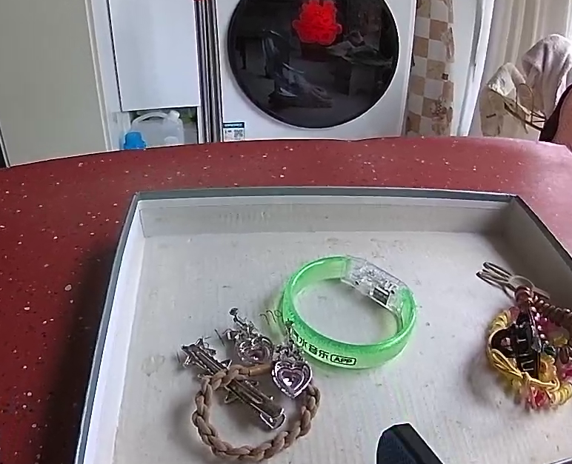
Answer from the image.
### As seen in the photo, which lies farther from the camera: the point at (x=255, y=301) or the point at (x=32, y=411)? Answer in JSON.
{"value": "point at (x=255, y=301)"}

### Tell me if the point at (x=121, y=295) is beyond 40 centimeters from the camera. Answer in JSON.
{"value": false}

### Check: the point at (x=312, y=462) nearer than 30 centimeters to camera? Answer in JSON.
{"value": true}

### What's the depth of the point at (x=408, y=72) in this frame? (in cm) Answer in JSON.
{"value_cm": 131.5}

